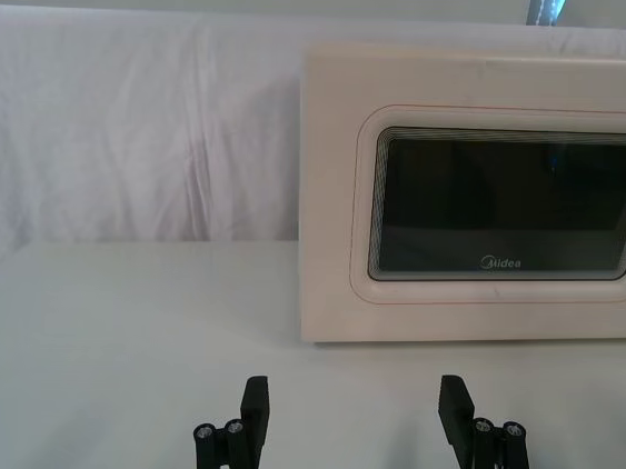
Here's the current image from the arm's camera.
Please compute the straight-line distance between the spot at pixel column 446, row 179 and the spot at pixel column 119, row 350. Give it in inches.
12.5

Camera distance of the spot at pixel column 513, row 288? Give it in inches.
14.2

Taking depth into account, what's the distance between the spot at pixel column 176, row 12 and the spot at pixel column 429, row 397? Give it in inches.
22.4

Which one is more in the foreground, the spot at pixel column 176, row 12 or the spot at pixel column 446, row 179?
spot at pixel column 446, row 179

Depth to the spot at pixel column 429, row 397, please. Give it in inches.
13.4

